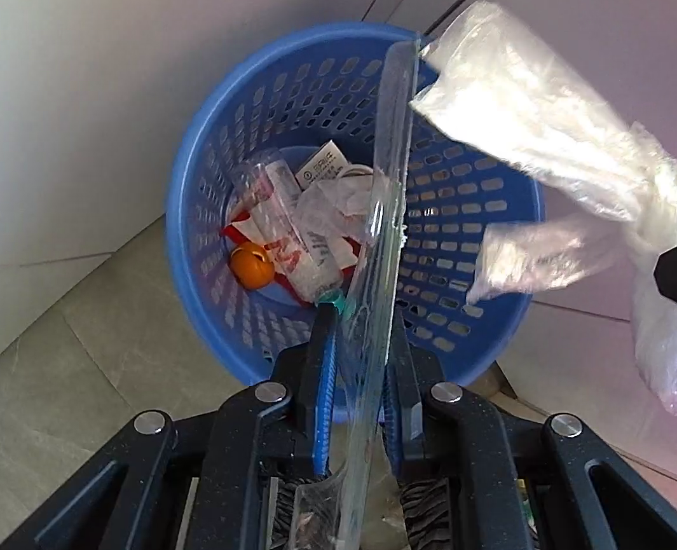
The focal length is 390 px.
**how far behind the blue perforated basket seen at (482,198), depth-wise, is the orange ball seen at (252,264) in cm? No need to be exact.**
11 cm

**Please report the distance between the lens and point (539,435). Report lengths in cm. No need to be exact.**
7 cm

**What's the as-the-crow-flies distance from the orange ball seen at (252,264) to point (503,450) in cm? No need to be exact.**
38 cm

**How much larger is the depth of point (321,44) than that of point (315,386) in cm? No need to be exact.**
13 cm

**How far does point (403,376) lie from the point of view of this shot in cm? No need to be exact.**
9 cm

**What's the camera's distance to point (664,122) in cm? No need to be exact.**
19 cm

